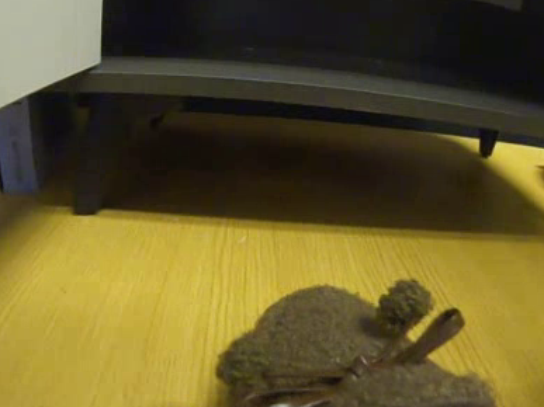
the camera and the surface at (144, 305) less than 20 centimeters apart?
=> no
